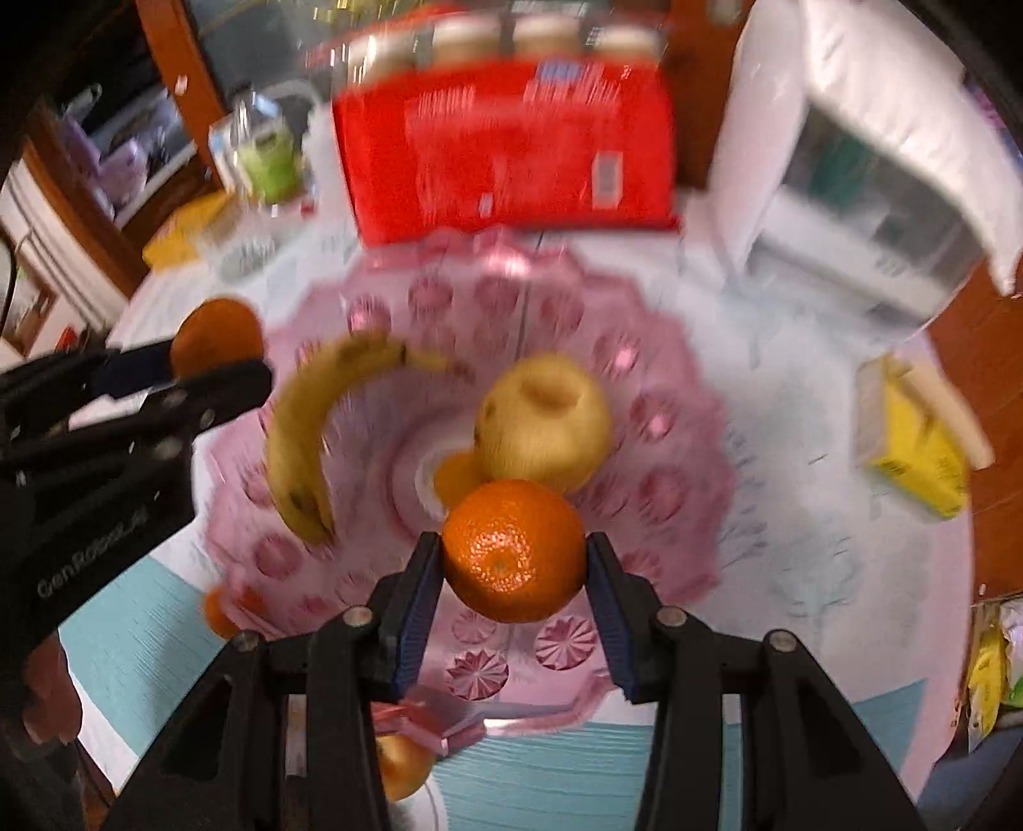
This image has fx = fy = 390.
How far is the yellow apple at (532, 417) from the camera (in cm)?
18.2
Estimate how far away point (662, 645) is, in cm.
7.0
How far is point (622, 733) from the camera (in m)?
0.172
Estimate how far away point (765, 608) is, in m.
0.193
